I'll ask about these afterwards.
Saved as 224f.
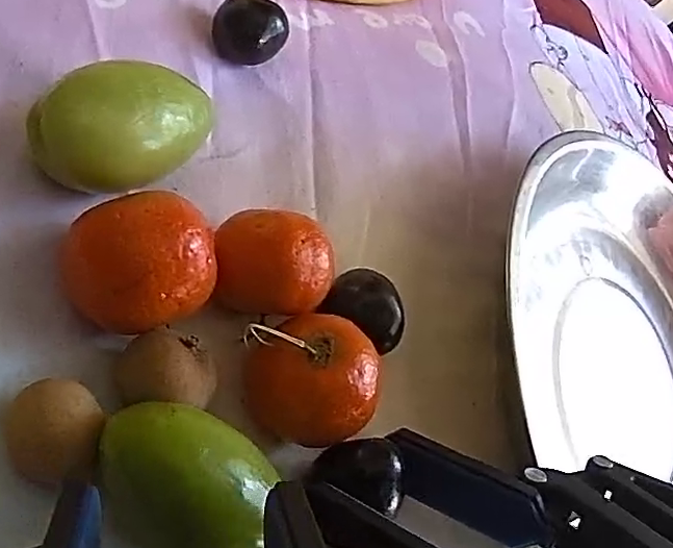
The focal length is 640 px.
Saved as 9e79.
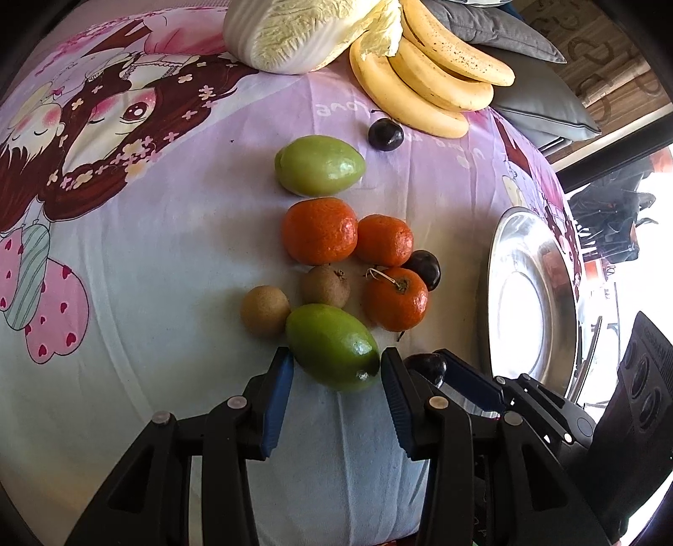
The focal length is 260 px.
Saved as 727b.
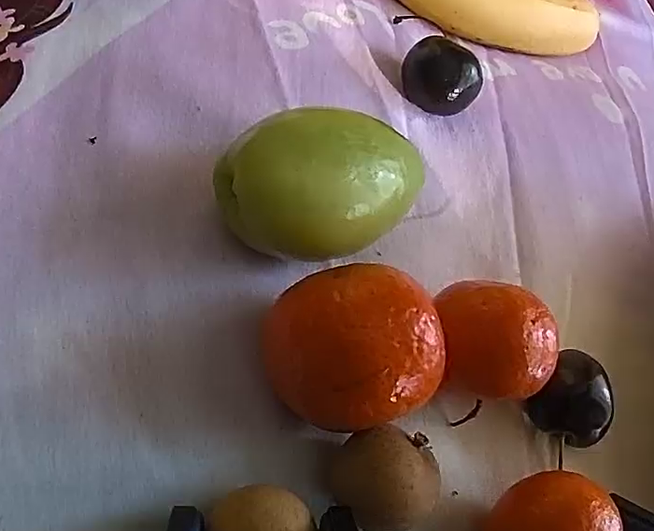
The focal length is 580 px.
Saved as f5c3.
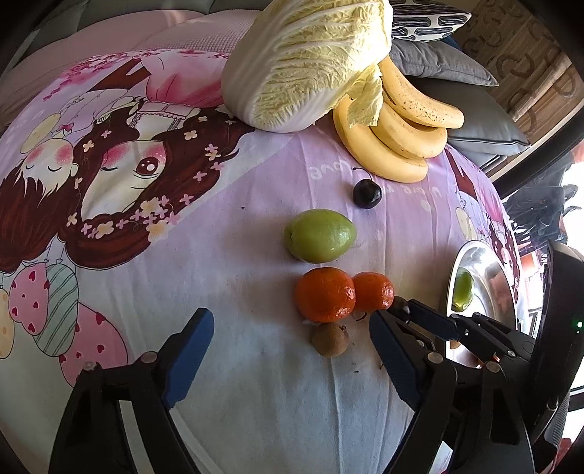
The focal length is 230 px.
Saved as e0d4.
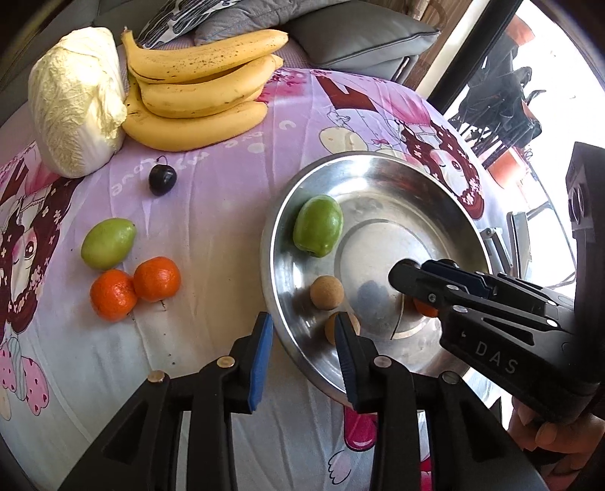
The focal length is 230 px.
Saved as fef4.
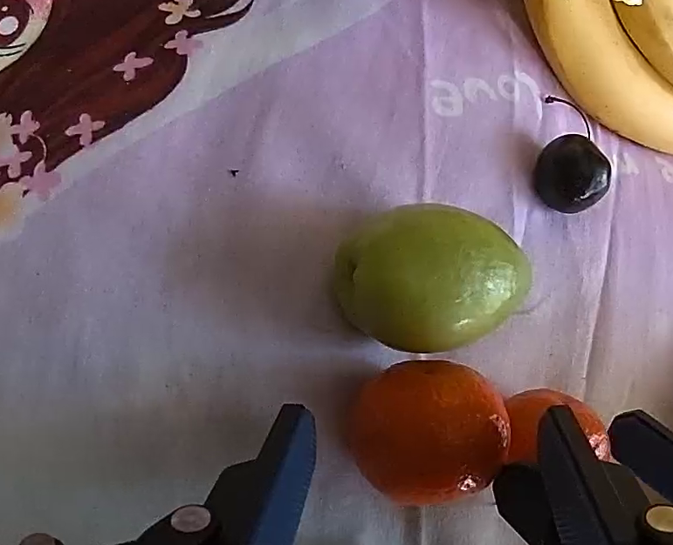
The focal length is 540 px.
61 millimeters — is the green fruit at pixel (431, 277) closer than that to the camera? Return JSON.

{"value": false}

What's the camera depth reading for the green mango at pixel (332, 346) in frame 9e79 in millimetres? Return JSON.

{"value_mm": 106}

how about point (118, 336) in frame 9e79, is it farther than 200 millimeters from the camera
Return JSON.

{"value": false}

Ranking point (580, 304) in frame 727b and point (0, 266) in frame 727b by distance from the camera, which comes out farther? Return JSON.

{"value": "point (580, 304) in frame 727b"}

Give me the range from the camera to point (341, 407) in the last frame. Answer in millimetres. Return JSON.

{"value_mm": 139}

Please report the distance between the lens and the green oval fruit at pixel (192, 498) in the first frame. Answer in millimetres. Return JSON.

{"value_mm": 129}

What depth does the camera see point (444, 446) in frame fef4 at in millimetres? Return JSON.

{"value_mm": 118}

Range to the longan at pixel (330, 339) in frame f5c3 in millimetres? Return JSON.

{"value_mm": 134}

